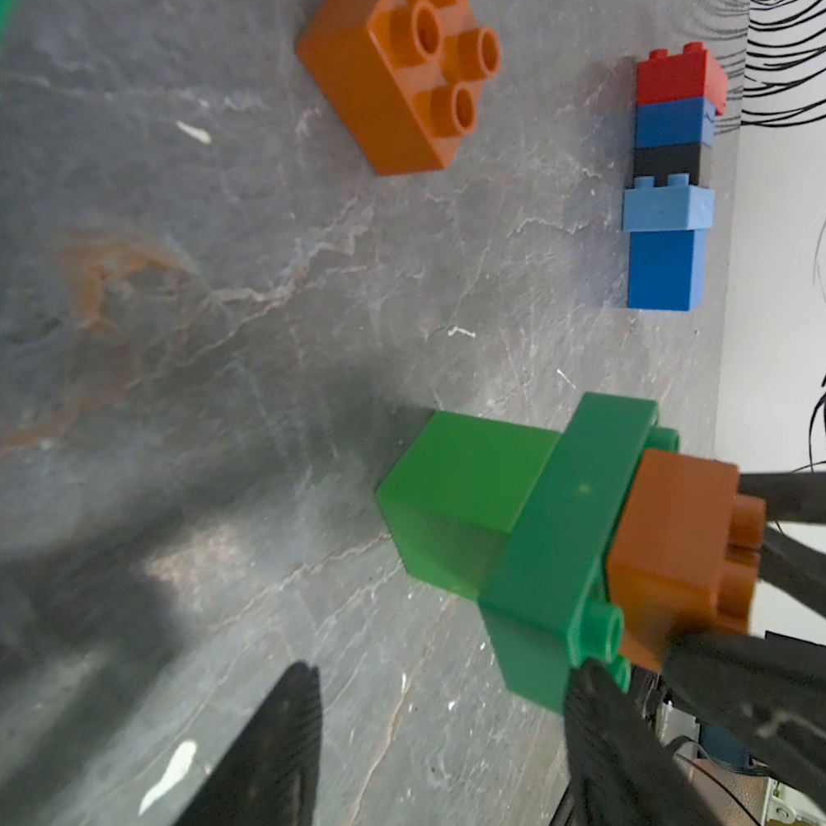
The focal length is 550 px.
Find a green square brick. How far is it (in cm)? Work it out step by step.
Position in the image: (455, 493)
Edges: (411, 575), (490, 420)
Span in pixels = sqrt((490 - 411)**2 + (575 - 420)**2) = 174 px
Actual span ~ 4.4 cm
Distance = focal length * actual span / span in pixels = 550 * 4.4 / 174 = 13.9 cm
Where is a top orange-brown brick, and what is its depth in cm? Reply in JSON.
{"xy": [400, 57], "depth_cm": 10.2}
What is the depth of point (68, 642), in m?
0.082
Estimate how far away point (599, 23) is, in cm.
23.0
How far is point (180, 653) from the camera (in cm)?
9.8
